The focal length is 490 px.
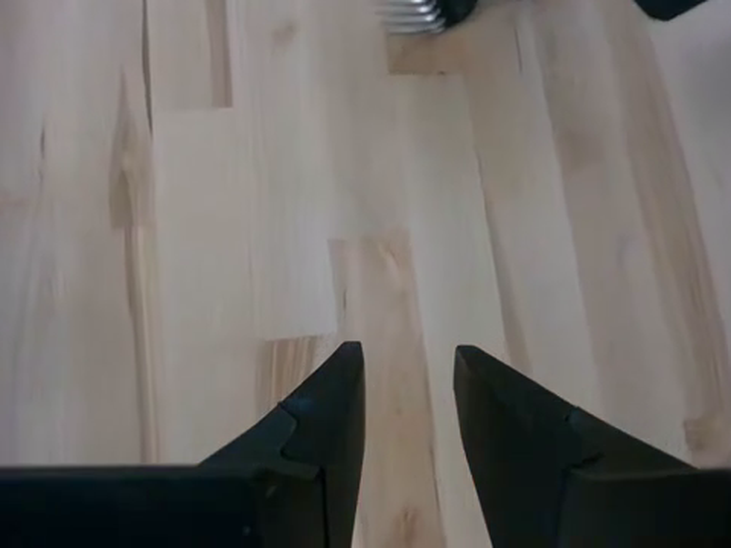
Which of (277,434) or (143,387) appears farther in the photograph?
(143,387)

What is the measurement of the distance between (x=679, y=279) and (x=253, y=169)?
9.52 inches

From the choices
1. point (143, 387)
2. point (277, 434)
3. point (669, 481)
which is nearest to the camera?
point (669, 481)

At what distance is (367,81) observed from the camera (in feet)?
0.907

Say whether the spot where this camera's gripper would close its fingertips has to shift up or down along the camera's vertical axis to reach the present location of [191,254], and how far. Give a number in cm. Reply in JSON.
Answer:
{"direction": "up", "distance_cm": 3.0}

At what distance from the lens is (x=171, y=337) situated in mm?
245

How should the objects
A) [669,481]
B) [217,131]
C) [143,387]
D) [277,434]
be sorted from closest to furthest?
[669,481], [277,434], [143,387], [217,131]

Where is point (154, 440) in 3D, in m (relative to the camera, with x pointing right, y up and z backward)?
(-0.102, -0.080, -0.236)

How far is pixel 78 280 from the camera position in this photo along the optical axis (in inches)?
9.67

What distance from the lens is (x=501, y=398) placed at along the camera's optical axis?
0.078 metres

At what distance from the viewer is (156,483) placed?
0.035 m

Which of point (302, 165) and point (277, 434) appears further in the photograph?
point (302, 165)

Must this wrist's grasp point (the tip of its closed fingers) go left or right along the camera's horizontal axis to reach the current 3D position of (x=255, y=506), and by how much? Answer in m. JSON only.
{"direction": "left", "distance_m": 0.018}

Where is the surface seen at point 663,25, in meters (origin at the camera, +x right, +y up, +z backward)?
(0.181, 0.152, -0.298)

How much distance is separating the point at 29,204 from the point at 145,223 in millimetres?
59

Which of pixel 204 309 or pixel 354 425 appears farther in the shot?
pixel 204 309

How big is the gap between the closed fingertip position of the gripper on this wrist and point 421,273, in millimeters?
154

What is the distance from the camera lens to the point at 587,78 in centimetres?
28.8

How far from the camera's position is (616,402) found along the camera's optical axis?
0.258m

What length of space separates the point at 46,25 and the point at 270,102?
0.421 ft

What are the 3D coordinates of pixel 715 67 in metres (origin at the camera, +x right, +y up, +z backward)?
(0.211, 0.125, -0.296)

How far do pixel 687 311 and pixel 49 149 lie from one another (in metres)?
0.353

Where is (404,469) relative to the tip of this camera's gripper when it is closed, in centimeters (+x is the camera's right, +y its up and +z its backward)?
(0.9, -7.7, -13.4)

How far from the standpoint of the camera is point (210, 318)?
248mm

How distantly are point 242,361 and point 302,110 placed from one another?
0.453 ft

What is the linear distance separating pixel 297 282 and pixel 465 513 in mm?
143

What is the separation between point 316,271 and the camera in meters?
0.256
